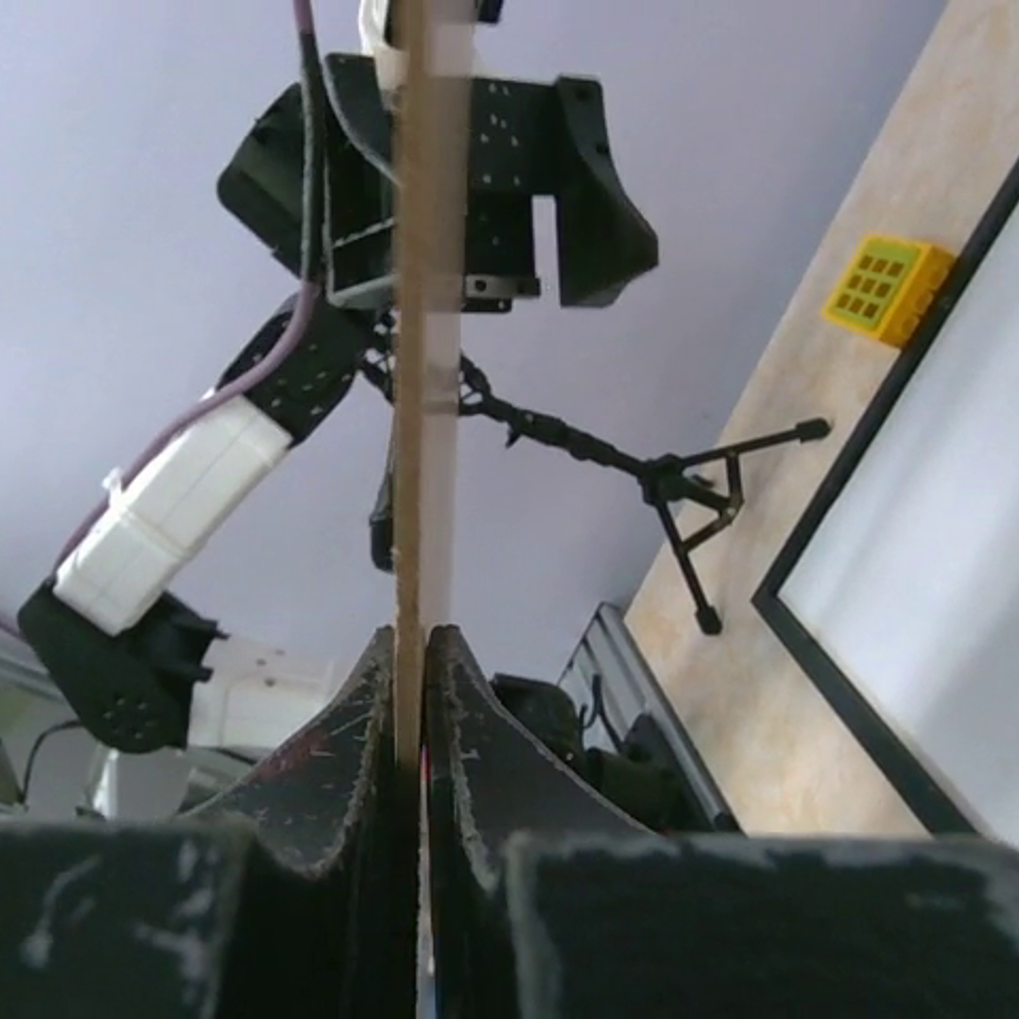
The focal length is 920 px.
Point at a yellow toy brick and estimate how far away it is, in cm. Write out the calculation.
Position in the image: (884, 291)
Opposite edges: (861, 331), (914, 240)
Span in pixels = sqrt((914 - 861)**2 + (331 - 240)**2) = 105 px
Physical span ~ 6.4 cm
Distance from the camera = focal length * physical span / span in pixels = 920 * 6.4 / 105 = 56.1 cm
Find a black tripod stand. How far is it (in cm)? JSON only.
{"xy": [665, 476], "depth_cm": 69.8}
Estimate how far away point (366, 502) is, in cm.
90.0
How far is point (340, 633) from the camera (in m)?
0.942
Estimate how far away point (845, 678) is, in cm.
52.5
